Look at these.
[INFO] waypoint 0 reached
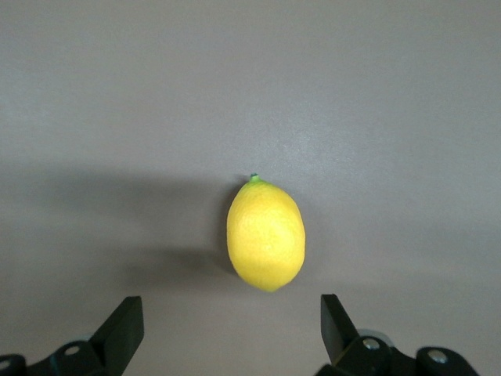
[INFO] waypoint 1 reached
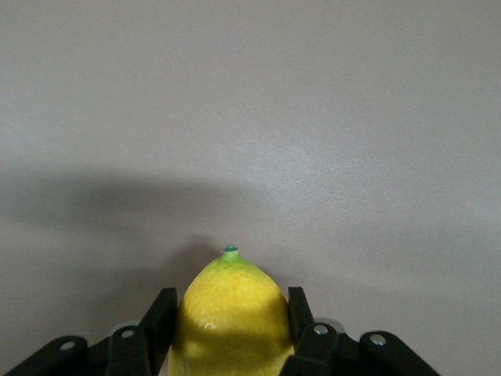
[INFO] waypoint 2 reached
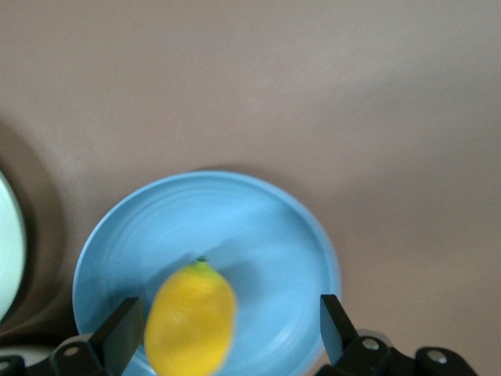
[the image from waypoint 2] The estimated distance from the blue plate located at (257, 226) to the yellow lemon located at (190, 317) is 7.9cm.
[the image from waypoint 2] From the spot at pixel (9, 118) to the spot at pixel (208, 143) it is 14.0cm.
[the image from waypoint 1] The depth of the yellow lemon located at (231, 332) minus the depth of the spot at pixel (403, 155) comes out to -7.5cm.
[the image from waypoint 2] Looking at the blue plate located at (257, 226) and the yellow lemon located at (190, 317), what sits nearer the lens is the yellow lemon.
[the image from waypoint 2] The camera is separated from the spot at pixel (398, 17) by 21.8cm.
